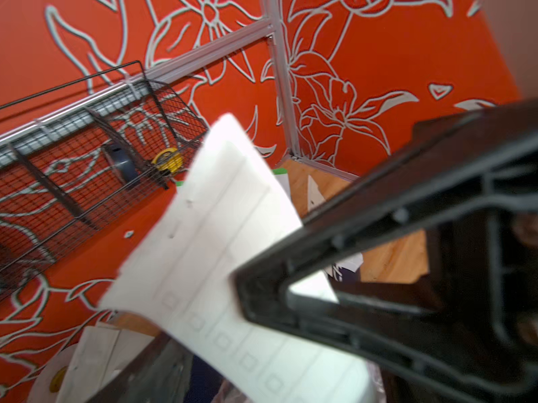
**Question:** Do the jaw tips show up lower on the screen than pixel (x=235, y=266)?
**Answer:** yes

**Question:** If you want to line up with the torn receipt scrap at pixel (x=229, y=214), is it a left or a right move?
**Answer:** left

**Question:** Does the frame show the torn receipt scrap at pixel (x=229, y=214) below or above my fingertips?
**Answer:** above

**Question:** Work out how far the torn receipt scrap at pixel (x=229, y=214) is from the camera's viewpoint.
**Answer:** 2.5 inches

